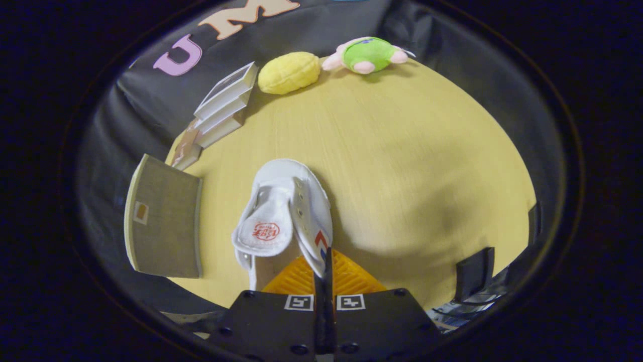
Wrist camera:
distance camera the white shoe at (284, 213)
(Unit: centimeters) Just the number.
12.5
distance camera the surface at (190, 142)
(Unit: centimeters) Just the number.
37.2
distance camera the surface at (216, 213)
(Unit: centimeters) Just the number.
27.2
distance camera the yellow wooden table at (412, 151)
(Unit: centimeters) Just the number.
19.8
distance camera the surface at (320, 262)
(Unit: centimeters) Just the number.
11.3
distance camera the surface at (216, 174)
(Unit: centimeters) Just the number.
31.2
